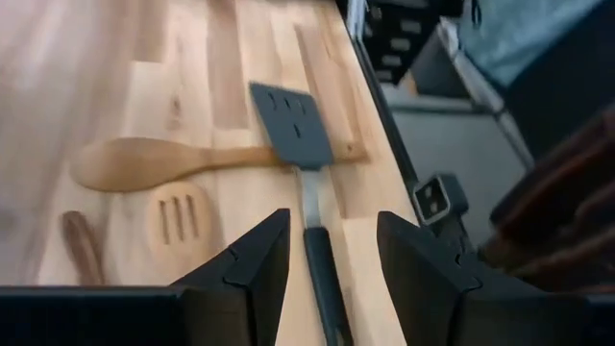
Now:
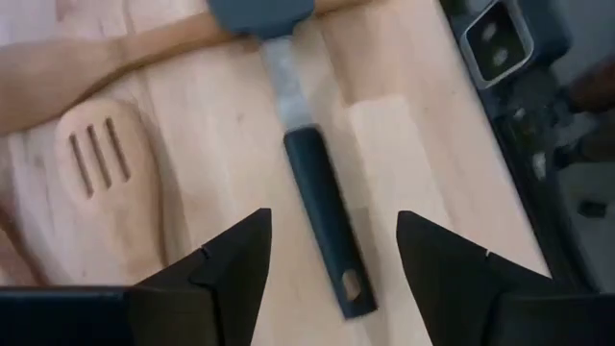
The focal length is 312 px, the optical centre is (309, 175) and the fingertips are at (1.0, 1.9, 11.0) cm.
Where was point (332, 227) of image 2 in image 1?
[330, 294]
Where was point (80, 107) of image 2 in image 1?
[171, 184]
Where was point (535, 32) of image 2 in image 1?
[451, 197]
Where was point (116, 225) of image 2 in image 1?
[182, 267]
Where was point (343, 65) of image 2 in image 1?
[342, 195]
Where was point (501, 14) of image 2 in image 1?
[435, 185]
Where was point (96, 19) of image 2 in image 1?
[190, 135]
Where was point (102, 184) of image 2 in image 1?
[177, 237]
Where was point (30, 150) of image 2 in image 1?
[125, 205]
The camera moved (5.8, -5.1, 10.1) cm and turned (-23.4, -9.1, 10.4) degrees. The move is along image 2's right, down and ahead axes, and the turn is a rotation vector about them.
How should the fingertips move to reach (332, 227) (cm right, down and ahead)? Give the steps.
In image 1: (330, 294)
Lens distortion: small
With the camera's turn undone = (330, 294) rotated by (23.4, 9.1, -10.4) degrees = (387, 153)
Disparity in y = 153 - 227 = -74 px
Pixels from centre = 153 - 175 = -22 px
Depth = (focal length × move down - pixels from centre × move ahead) / disparity = (312 × (-5.1) - (-22) × 10.1) / (-74) = (-1591.2 - (-222.2)) / (-74) = -1369 / (-74) = 18.5 cm
Right of the camera = (x - centre x) × depth / focal length = (332 - 309) × 18.5 / 312 = 1.4 cm
Down from the camera = (y - centre y) × depth / focal length = (227 - 175) × 18.5 / 312 = 3.1 cm
From the fingertips = (right, down, depth) - fingertips = (1.4, 3.1, 18.5) - (1.0, 1.9, 11.0) = (0.4, 1.2, 7.5) cm
Between the fingers? no
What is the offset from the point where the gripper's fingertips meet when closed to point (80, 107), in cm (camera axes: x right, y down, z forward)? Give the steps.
In image 1: (171, 184)
Lens distortion: small
With the camera's turn undone = (171, 184) rotated by (23.4, 9.1, -10.4) degrees = (213, 76)
Disparity in x = 213 - 80 = 133 px
Pixels from centre = 213 - 309 = -96 px
Depth = (focal length × move right - pixels from centre × move ahead) / disparity = (312 × 5.8 - (-96) × 10.1) / 133 = (1809.6 - (-969.6)) / 133 = 2779.2 / 133 = 20.9 cm
Right of the camera ≈ -15.6 cm
Down from the camera ≈ -4.6 cm
From the fingertips = (right, down, depth) - fingertips = (-15.6, -4.6, 20.9) - (1.0, 1.9, 11.0) = (-16.6, -6.5, 9.9) cm
Between the fingers? no
